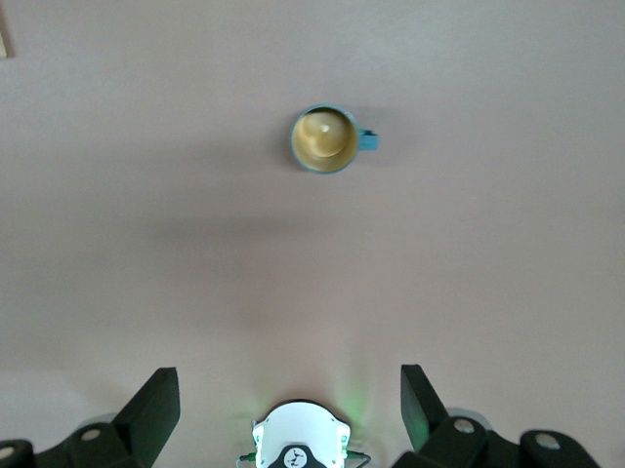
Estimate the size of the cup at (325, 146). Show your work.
Physical size ≈ 9.1 cm
Endpoints: (307, 169), (351, 115)
Size in the image = √((351 - 307)² + (169 - 115)²) = 70 px
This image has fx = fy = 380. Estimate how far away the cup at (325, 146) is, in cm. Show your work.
Distance = focal length × physical size / size in the image = 380 × 9.1 / 70 = 49.4 cm
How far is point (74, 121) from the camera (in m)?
0.533
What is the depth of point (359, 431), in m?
0.741
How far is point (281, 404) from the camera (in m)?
0.719
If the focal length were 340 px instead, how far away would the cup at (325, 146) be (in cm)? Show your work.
Distance = focal length × physical size / size in the image = 340 × 9.1 / 70 = 44.2 cm
